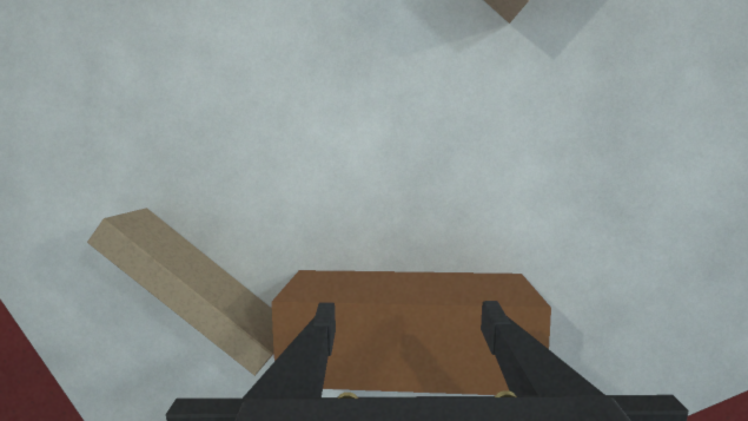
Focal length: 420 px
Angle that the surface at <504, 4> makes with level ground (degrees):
90°
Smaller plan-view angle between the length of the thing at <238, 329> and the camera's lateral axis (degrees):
39°
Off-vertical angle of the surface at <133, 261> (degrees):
90°
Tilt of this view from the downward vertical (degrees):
10°
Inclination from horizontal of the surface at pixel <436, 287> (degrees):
90°
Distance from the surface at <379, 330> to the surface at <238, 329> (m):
0.073 m
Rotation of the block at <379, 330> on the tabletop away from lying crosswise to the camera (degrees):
1°
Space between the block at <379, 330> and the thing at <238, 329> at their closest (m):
0.005 m
